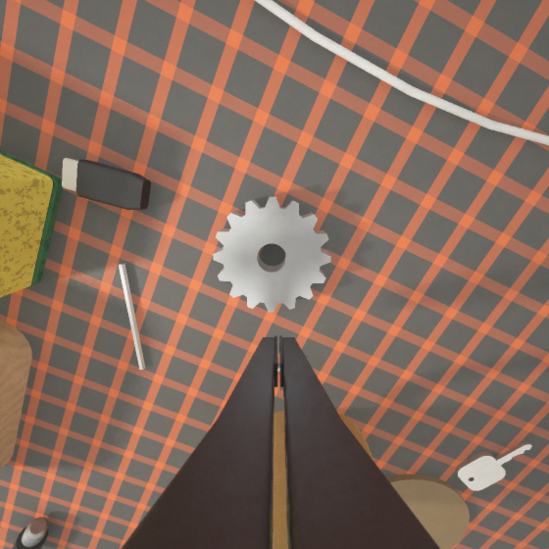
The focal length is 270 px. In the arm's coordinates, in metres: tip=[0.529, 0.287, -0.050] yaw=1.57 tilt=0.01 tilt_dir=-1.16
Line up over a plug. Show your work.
Plug: pixel (106, 183)
Going straight down, the gripper lands at: (279, 314)
Error right in the image: about -0.082 m
Error up in the image: about 0.075 m
Image right, in the arm's axes = (cos(yaw), sin(yaw)) = (cos(1.57), sin(1.57)) = (0.001, 1.000)
Image up, in the arm's axes = (-sin(yaw), cos(yaw)) = (-1.000, 0.001)
Move = error right * image right + error up * image up = -0.082 * (0.001, 1.000) + 0.075 * (-1.000, 0.001) = (-0.075, -0.082) m
New position = tip + move = (0.529, 0.287) + (-0.075, -0.082) = (0.454, 0.205) m
Length of the move = sqrt((-0.075)^2 + (-0.082)^2) = 0.111 m
Lined up before moving (within 0.02 m)? 0.111 >= 0.02, so no
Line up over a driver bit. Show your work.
Driver bit: pixel (131, 315)
Going straight down, the gripper lands at: (279, 314)
Error right in the image: about -0.086 m
Error up in the image: about 0.002 m
Image right, in the arm's axes = (cos(yaw), sin(yaw)) = (cos(1.57), sin(1.57)) = (0.001, 1.000)
Image up, in the arm's axes = (-sin(yaw), cos(yaw)) = (-1.000, 0.001)
Move = error right * image right + error up * image up = -0.086 * (0.001, 1.000) + 0.002 * (-1.000, 0.001) = (-0.002, -0.086) m
New position = tip + move = (0.529, 0.287) + (-0.002, -0.086) = (0.527, 0.201) m
Length of the move = sqrt((-0.002)^2 + (-0.086)^2) = 0.086 m
Lined up before moving (within 0.02 m)? 0.086 >= 0.02, so no
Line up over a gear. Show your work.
Gear: pixel (261, 274)
Going straight down, the gripper lands at: (279, 314)
Error right in the image: about -0.009 m
Error up in the image: about 0.029 m
Image right, in the arm's axes = (cos(yaw), sin(yaw)) = (cos(1.57), sin(1.57)) = (0.001, 1.000)
Image up, in the arm's axes = (-sin(yaw), cos(yaw)) = (-1.000, 0.001)
Move = error right * image right + error up * image up = -0.009 * (0.001, 1.000) + 0.029 * (-1.000, 0.001) = (-0.029, -0.009) m
New position = tip + move = (0.529, 0.287) + (-0.029, -0.009) = (0.500, 0.278) m
Length of the move = sqrt((-0.029)^2 + (-0.009)^2) = 0.030 m
Lined up before moving (within 0.02 m)? 0.030 >= 0.02, so no
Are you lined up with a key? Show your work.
Key: pixel (486, 468)
Going straight down, the gripper lands at: (279, 314)
Error right in the image: about 0.142 m
Error up in the image: about -0.115 m
Image right, in the arm's axes = (cos(yaw), sin(yaw)) = (cos(1.57), sin(1.57)) = (0.001, 1.000)
Image up, in the arm's axes = (-sin(yaw), cos(yaw)) = (-1.000, 0.001)
Move = error right * image right + error up * image up = 0.142 * (0.001, 1.000) + (-0.115) * (-1.000, 0.001) = (0.115, 0.142) m
New position = tip + move = (0.529, 0.287) + (0.115, 0.142) = (0.644, 0.429) m
Length of the move = sqrt(0.115^2 + 0.142^2) = 0.183 m
Lined up (within 0.02 m)? 0.183 >= 0.02, so no
